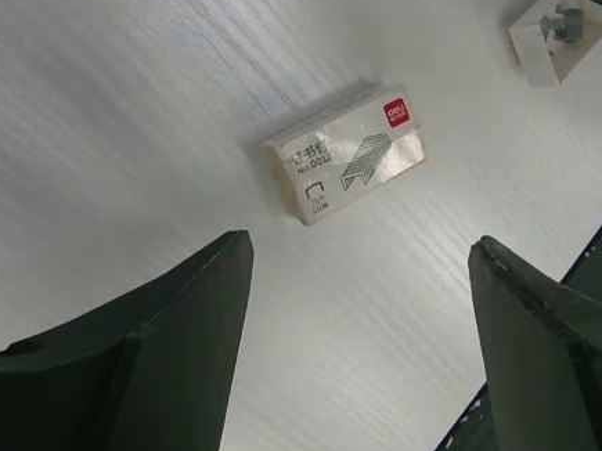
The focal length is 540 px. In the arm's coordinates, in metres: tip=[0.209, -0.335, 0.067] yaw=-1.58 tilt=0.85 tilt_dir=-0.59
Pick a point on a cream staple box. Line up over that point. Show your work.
Cream staple box: pixel (345, 151)
Where the gripper would land: (299, 220)
Offset right in the image ≈ 0.016 m
Offset up in the image ≈ 0.022 m
Image right, in the arm's axes = (cos(yaw), sin(yaw)) = (cos(-1.58), sin(-1.58)) = (-0.009, -1.000)
Image up, in the arm's axes = (-sin(yaw), cos(yaw)) = (1.000, -0.009)
Move = offset right × image right + offset up × image up = 0.016 × (-0.009, -1.000) + 0.022 × (1.000, -0.009) = (0.022, -0.016) m
New position = tip + move = (0.209, -0.335) + (0.022, -0.016) = (0.231, -0.351) m
Distance to move = √(0.022² + (-0.016)²) = 0.027 m
Lined up before the move (within 0.02 m)? 0.027 ≥ 0.02, so no
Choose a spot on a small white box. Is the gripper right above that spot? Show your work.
Small white box: pixel (548, 61)
Where the gripper would land: (299, 220)
Offset right in the image ≈ 0.118 m
Offset up in the image ≈ 0.053 m
Image right, in the arm's axes = (cos(yaw), sin(yaw)) = (cos(-1.58), sin(-1.58)) = (-0.009, -1.000)
Image up, in the arm's axes = (-sin(yaw), cos(yaw)) = (1.000, -0.009)
Move = offset right × image right + offset up × image up = 0.118 × (-0.009, -1.000) + 0.053 × (1.000, -0.009) = (0.052, -0.118) m
New position = tip + move = (0.209, -0.335) + (0.052, -0.118) = (0.261, -0.453) m
Distance to move = √(0.052² + (-0.118)²) = 0.129 m
Lined up (within 0.02 m)? 0.129 ≥ 0.02, so no
